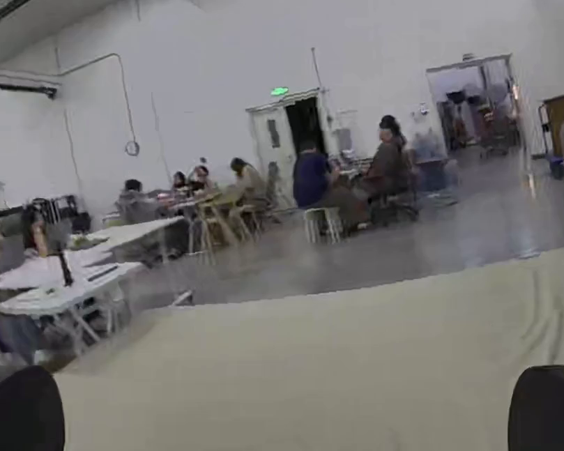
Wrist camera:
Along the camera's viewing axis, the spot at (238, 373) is 116 centimetres out.
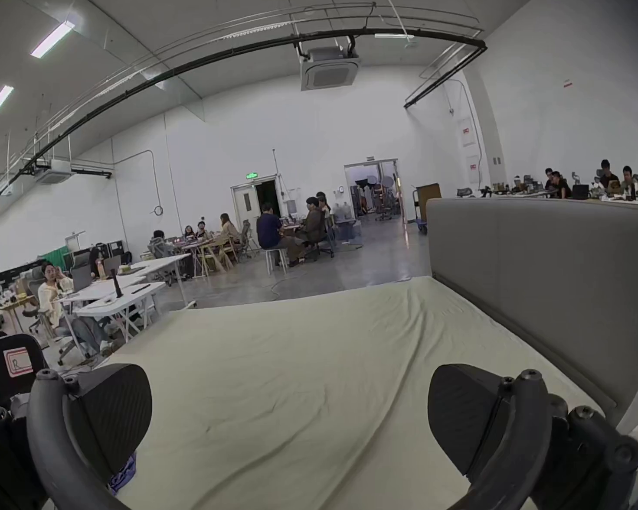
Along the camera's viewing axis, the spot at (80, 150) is 586 centimetres out.
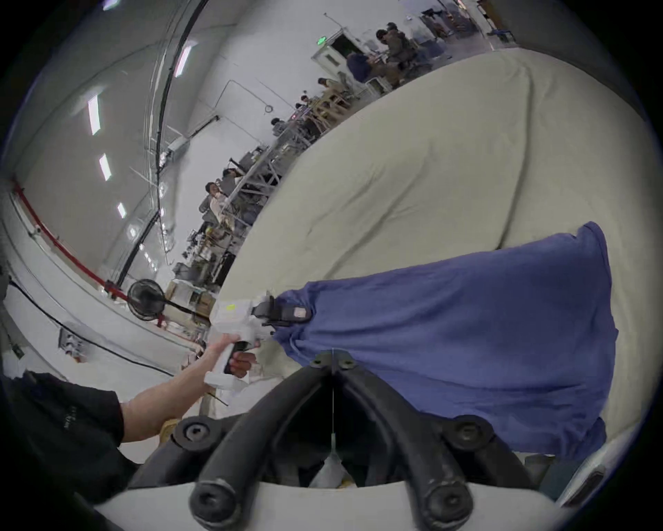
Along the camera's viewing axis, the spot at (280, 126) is 385 centimetres out.
